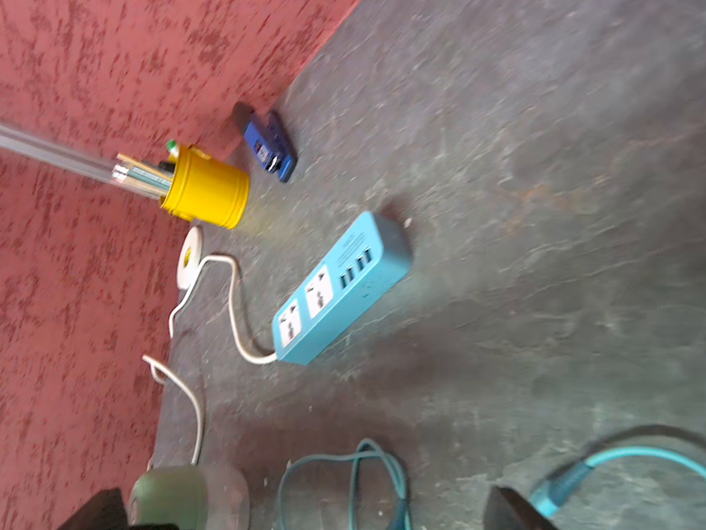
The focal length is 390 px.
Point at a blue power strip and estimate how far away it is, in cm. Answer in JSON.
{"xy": [366, 263], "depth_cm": 29.9}
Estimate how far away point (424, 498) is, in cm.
25.2
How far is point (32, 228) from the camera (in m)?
0.792
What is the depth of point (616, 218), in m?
0.192
